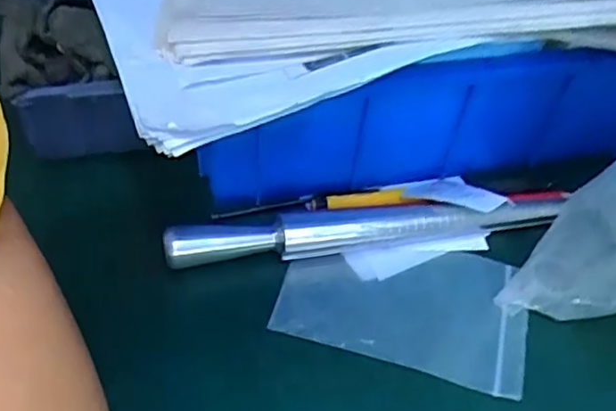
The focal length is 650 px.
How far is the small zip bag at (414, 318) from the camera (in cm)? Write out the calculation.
Edge pixels: (289, 266), (527, 338)
Physical size: about 12.7 cm
Size in pixels = sqrt((527 - 289)^2 + (338 - 266)^2) = 249 px
Depth = focal length * physical size / size in pixels = 650 * 12.7 / 249 = 33.2 cm
